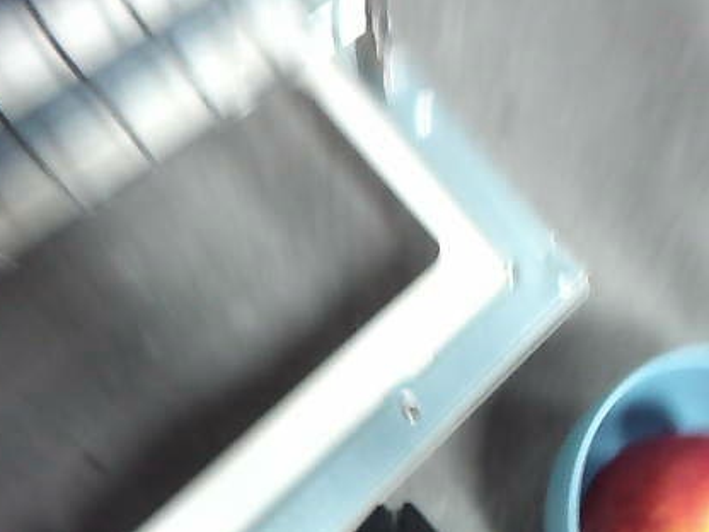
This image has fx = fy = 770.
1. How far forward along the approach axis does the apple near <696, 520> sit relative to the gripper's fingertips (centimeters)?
I'd say 11.2 centimeters.
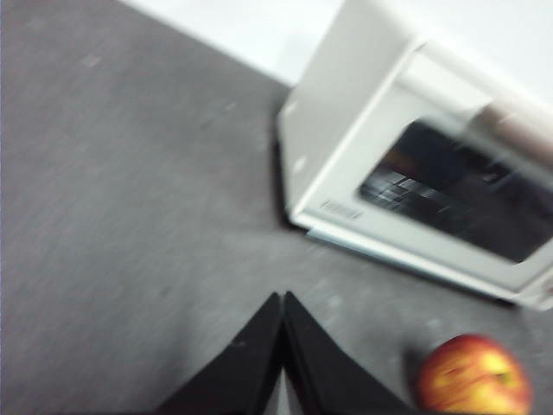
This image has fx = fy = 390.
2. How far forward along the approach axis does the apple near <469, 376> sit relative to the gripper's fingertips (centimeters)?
I'd say 11.8 centimeters.
